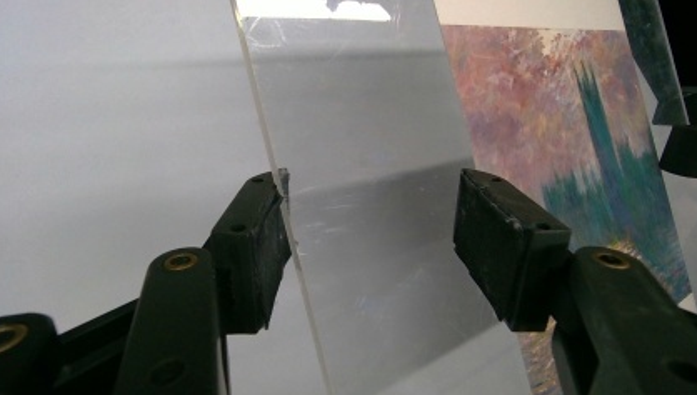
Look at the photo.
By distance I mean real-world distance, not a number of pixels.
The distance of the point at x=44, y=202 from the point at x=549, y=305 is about 0.185 m.
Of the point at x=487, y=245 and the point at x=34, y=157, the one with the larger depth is the point at x=34, y=157.
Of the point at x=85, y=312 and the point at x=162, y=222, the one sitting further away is the point at x=162, y=222.
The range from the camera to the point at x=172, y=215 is 0.169 m.
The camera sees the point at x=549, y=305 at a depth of 0.077 m.
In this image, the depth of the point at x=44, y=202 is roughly 0.149 m.
